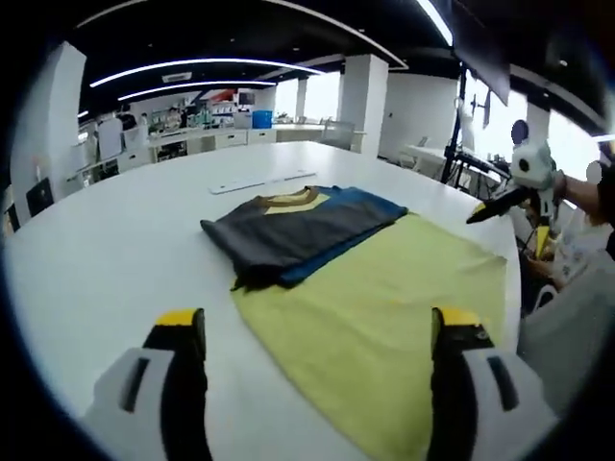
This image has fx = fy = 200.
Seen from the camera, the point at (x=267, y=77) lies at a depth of 518.3 centimeters.
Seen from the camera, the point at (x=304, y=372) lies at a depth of 12.9 centimeters.
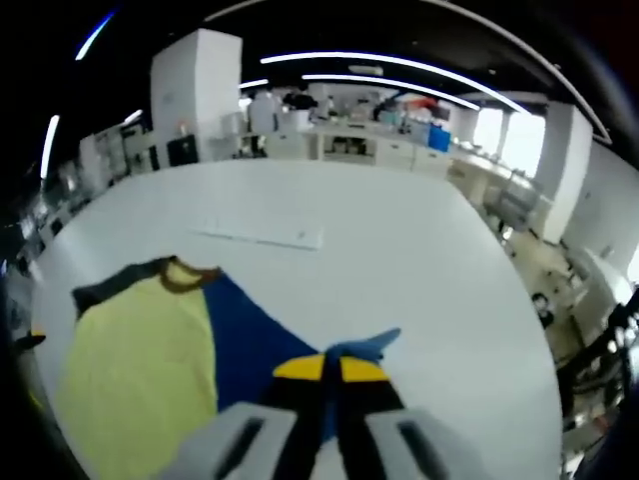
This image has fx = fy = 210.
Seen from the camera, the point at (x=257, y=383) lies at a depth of 18.1 centimeters.
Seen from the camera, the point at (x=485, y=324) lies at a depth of 22.9 centimeters.
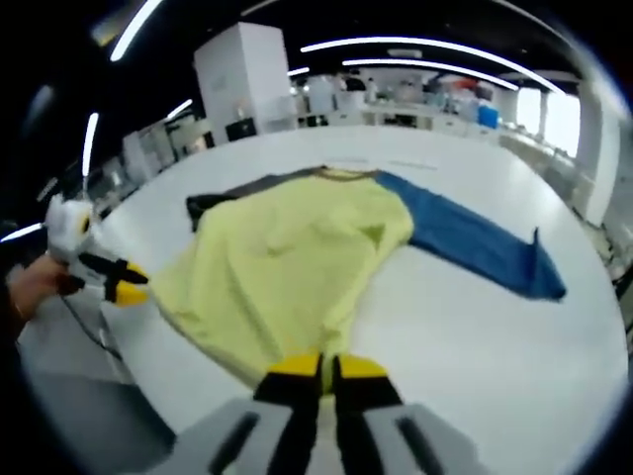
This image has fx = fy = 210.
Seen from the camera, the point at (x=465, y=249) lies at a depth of 20.0 centimeters.
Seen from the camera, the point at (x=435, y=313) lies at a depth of 15.5 centimeters.
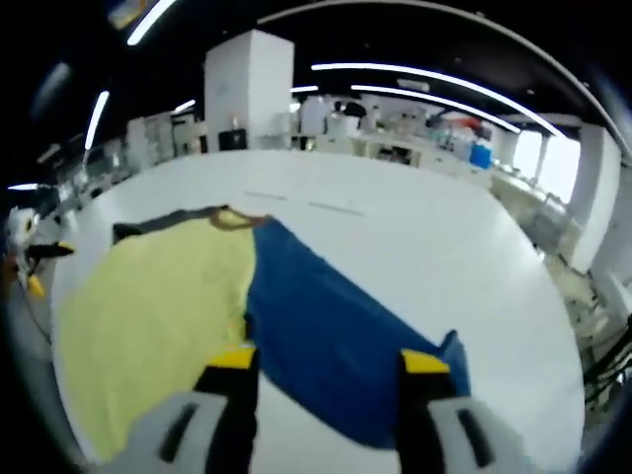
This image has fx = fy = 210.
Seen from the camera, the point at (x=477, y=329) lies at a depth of 16.5 centimeters.
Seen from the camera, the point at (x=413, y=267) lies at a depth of 25.1 centimeters.
